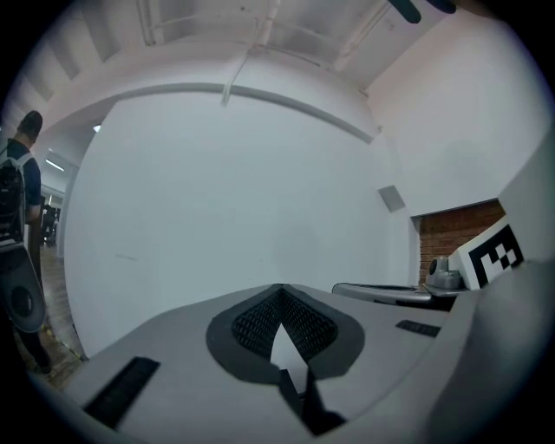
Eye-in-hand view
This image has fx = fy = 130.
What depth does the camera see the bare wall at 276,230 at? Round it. Approximately 23 in.
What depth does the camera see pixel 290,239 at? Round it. Approximately 24 in.
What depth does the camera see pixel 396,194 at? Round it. Approximately 31 in.
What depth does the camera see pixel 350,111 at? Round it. Approximately 33 in.
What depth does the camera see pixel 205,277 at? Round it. Approximately 19 in.
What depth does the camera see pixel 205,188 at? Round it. Approximately 20 in.
